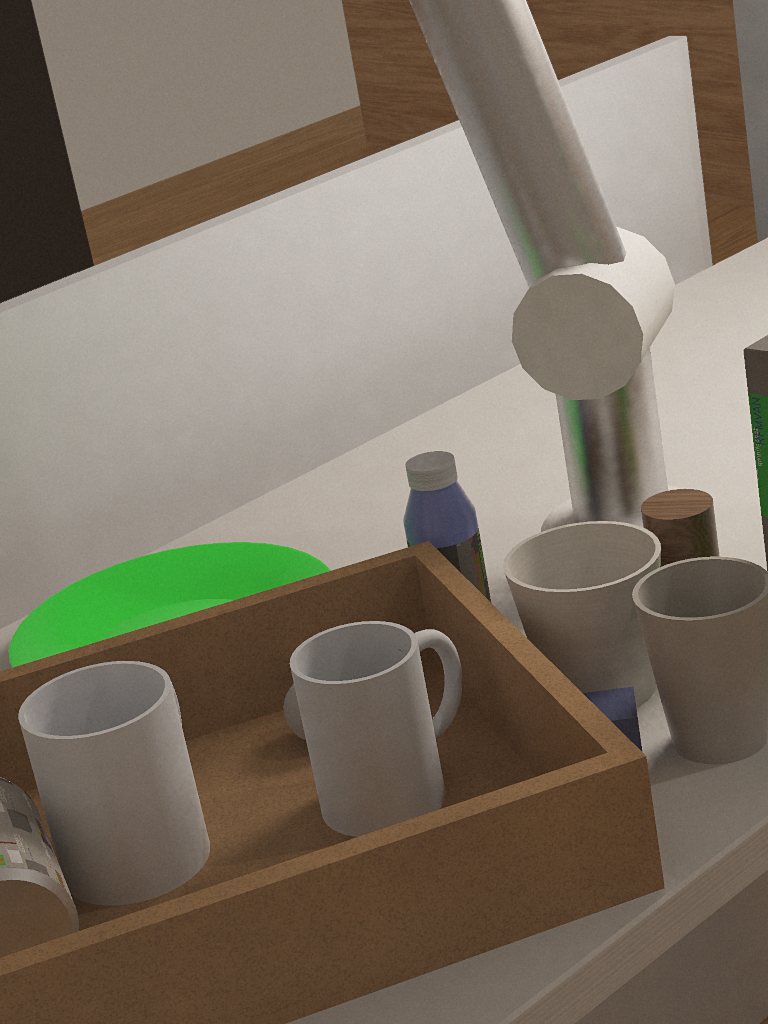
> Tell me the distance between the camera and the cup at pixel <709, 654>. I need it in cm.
107.1
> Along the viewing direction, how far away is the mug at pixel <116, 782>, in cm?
104.8
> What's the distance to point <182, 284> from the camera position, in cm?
157.9
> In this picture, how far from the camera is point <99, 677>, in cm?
110.9
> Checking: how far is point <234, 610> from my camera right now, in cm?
120.7
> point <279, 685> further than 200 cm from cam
nope
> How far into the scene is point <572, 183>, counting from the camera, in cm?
122.6
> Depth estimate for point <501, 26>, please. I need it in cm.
119.6
